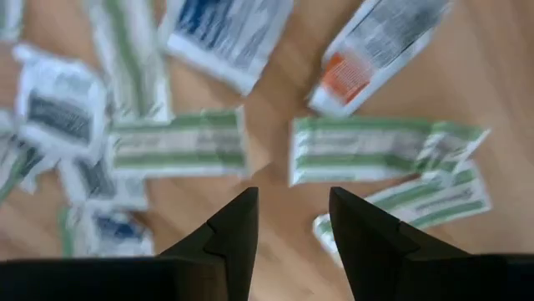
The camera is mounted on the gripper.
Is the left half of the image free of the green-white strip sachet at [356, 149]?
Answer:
yes
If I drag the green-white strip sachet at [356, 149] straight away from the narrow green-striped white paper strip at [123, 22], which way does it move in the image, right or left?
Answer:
right
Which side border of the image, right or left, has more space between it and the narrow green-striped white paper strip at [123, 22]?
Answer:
right
